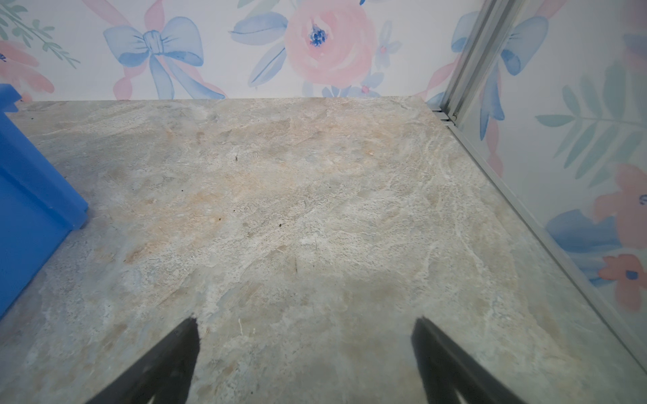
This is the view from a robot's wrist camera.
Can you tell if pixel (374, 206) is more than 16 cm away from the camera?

Yes

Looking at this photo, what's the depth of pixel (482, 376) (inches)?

Roughly 2.5 in

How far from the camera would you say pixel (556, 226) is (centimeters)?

Roughly 27.7 cm

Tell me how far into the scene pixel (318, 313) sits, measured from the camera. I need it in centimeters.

Roughly 17.5 cm

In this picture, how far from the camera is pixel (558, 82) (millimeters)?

Roughly 269 mm

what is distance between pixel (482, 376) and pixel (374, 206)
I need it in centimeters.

Roughly 18.8 cm

